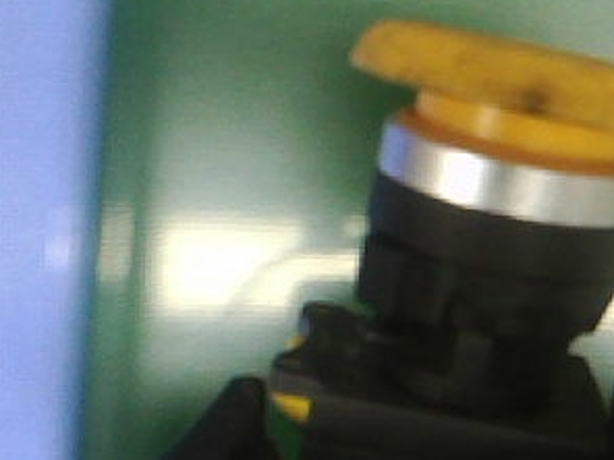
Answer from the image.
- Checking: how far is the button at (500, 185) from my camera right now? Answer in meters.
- The depth is 0.10 m.
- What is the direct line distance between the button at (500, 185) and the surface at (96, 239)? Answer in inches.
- It comes to 4 in.
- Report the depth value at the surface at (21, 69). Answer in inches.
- 10 in.
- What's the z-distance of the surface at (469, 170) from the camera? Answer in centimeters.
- The depth is 11 cm.
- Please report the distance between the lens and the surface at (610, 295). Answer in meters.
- About 0.11 m.
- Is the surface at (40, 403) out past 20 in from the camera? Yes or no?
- No.
